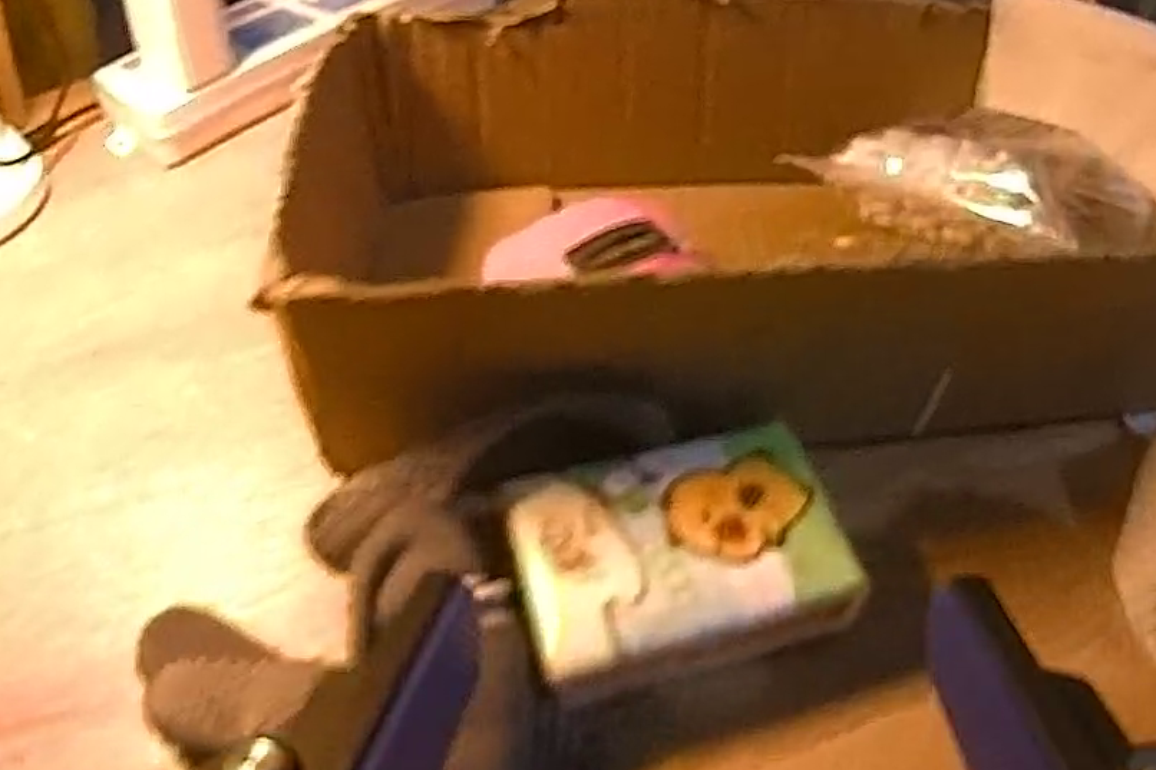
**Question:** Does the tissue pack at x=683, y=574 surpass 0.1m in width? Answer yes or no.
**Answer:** No

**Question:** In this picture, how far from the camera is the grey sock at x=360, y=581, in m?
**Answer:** Approx. 0.152m

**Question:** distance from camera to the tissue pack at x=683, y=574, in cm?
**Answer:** Approx. 16.3cm

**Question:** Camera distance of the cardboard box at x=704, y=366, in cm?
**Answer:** Approx. 18.0cm

